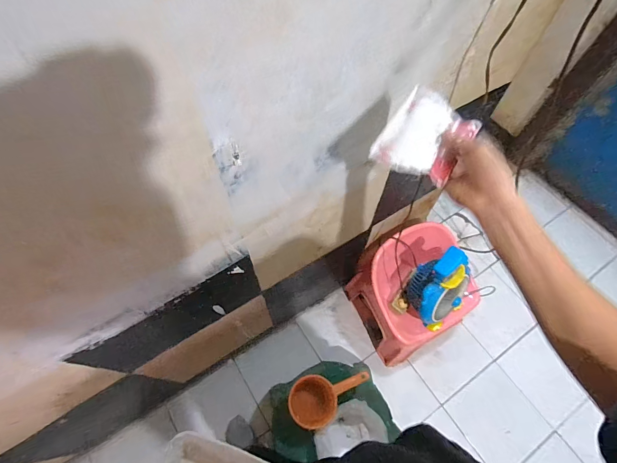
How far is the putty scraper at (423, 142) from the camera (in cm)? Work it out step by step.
Edge pixels: (440, 94), (391, 170)
True size ~ 12.4 cm
Size in pixels = sqrt((440 - 391)**2 + (170 - 94)**2) = 90 px
Focal length ~ 330 px
Depth = focal length * true size / size in pixels = 330 * 12.4 / 90 = 45.5 cm
